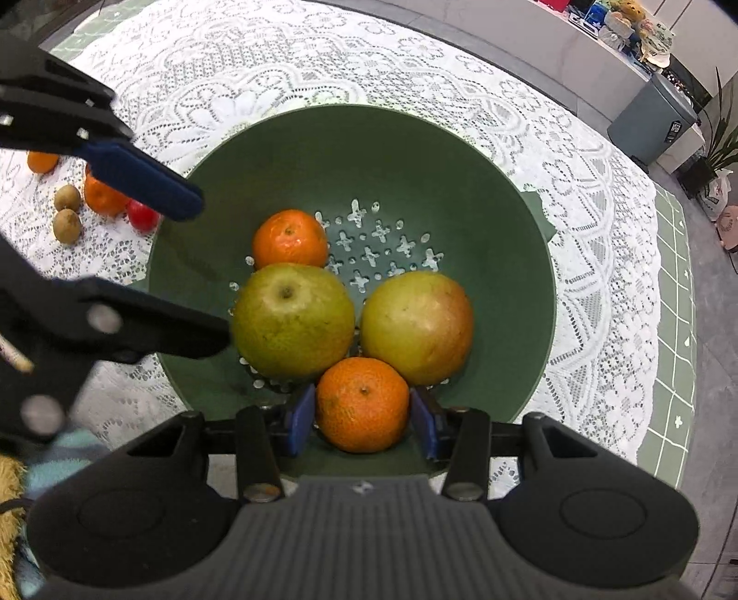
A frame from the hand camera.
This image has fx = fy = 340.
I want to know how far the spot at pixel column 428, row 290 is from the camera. 0.174m
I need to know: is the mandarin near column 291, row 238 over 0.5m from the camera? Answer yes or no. No
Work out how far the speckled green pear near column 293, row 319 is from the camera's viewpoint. 0.149m
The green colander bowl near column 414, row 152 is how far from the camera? 0.199m
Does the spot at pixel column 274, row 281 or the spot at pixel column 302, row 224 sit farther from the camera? The spot at pixel column 302, row 224
